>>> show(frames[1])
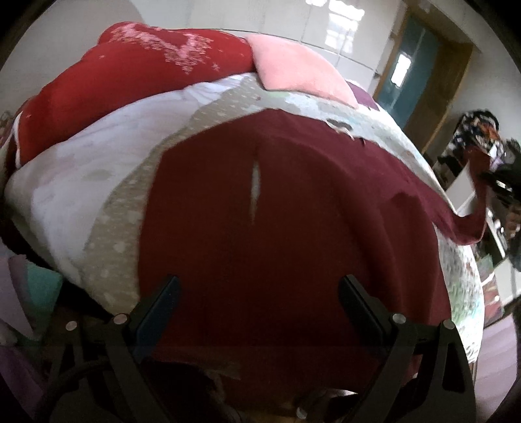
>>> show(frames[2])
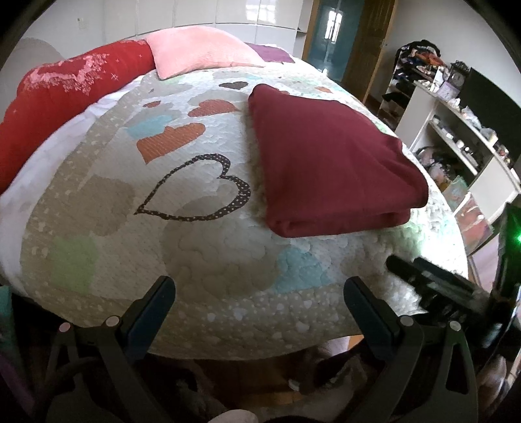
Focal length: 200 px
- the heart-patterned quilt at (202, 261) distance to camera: 6.8 in
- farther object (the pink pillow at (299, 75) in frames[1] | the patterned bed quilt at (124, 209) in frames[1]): the pink pillow
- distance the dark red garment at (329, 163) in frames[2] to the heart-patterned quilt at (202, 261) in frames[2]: 5.7 in
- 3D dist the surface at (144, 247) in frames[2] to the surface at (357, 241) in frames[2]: 8.7 in
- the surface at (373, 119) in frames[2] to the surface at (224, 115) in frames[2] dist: 15.1 in
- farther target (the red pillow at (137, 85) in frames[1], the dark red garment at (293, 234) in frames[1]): the red pillow
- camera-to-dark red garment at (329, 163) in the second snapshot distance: 6.6 in
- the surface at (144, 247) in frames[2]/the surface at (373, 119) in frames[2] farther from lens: the surface at (373, 119) in frames[2]
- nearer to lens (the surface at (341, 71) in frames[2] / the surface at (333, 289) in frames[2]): the surface at (333, 289) in frames[2]
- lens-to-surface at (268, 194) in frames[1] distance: 9.4 in
